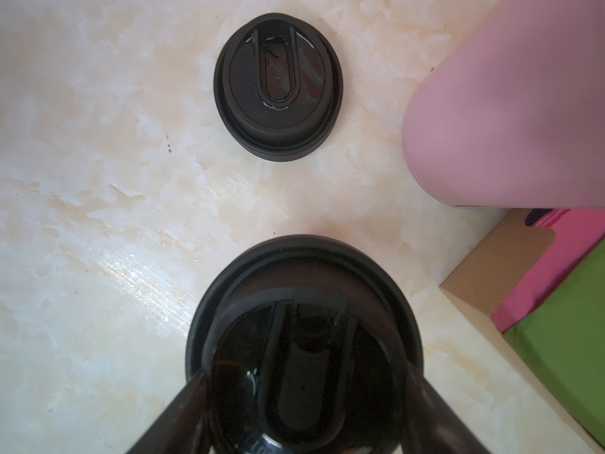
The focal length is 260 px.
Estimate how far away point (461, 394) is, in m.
0.22
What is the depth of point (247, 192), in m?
0.20
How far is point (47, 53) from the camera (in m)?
0.19
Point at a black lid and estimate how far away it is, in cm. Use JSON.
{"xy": [278, 76], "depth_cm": 17.0}
